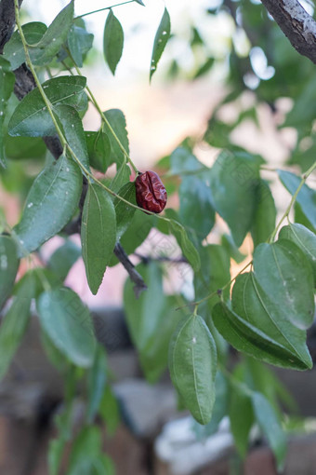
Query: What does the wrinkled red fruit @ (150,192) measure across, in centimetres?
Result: ~1.7 cm.
